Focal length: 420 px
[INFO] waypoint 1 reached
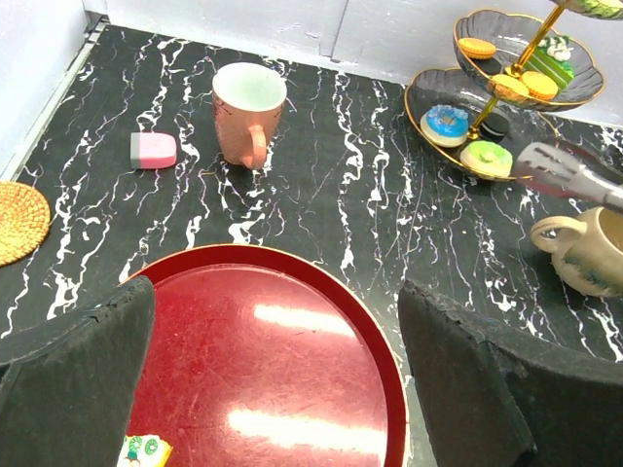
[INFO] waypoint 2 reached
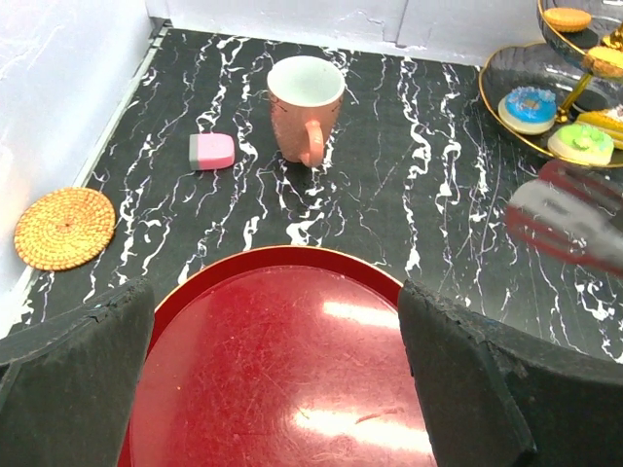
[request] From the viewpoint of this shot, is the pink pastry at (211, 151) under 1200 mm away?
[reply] yes
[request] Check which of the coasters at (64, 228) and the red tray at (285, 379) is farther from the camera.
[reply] coasters
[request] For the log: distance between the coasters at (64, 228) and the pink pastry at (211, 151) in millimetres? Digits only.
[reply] 183
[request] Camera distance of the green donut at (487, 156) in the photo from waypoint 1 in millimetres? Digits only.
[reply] 578
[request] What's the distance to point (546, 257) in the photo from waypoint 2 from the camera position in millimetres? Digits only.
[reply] 472
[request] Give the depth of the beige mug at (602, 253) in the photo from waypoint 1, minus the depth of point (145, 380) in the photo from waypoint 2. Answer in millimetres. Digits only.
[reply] 110
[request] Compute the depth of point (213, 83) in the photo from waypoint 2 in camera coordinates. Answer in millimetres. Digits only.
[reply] 588
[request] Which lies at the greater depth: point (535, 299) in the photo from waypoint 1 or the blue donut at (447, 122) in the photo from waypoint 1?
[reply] blue donut at (447, 122) in the photo from waypoint 1
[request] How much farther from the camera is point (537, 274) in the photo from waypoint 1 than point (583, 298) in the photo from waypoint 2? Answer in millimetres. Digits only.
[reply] 90
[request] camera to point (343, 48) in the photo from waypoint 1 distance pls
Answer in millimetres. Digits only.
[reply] 680
